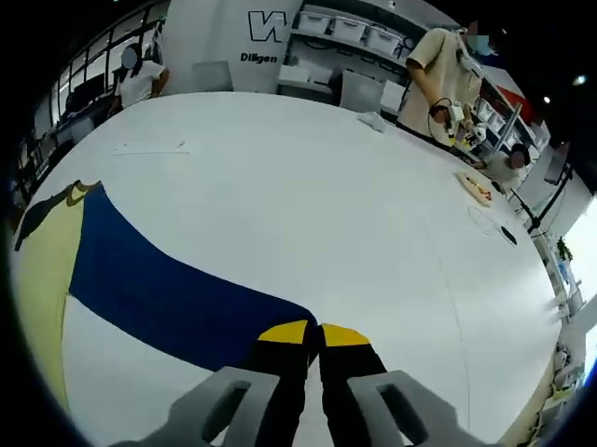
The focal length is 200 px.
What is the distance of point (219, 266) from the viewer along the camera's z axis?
0.592 ft

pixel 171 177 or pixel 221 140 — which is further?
pixel 221 140

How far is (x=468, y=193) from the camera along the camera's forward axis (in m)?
0.521

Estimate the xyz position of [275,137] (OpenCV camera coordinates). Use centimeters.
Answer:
(-7.4, -21.1, 39.1)

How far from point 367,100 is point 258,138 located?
137.6 cm

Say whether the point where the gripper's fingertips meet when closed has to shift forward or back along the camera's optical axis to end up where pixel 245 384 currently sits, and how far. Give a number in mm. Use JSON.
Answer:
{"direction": "back", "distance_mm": 76}

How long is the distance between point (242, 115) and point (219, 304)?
0.518 m

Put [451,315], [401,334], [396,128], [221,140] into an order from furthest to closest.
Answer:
[396,128] > [221,140] > [451,315] > [401,334]

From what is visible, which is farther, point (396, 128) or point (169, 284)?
point (396, 128)

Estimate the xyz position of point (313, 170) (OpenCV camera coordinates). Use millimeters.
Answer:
(8, -108, 328)

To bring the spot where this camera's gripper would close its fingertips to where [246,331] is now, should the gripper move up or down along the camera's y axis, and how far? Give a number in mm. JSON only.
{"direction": "down", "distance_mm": 21}

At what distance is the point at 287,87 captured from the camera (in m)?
1.537

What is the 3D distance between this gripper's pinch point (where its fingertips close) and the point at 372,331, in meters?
0.079

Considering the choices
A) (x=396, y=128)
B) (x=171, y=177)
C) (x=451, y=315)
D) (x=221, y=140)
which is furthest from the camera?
(x=396, y=128)

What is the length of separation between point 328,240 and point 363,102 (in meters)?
1.512

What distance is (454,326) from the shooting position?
18.7cm

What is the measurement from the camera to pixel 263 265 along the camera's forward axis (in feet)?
0.636

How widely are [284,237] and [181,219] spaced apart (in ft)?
0.432

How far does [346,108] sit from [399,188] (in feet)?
3.962

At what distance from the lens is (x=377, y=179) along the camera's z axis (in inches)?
14.34

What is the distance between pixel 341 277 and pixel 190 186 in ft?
0.783

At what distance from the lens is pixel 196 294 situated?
0.152 metres

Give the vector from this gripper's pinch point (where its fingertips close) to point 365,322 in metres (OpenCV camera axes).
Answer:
(0.044, 0.033, 0.049)

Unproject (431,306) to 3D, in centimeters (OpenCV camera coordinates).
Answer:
(15.4, 9.2, 20.2)

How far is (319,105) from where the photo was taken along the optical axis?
2.282 ft

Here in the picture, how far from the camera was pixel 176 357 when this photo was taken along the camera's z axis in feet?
0.370
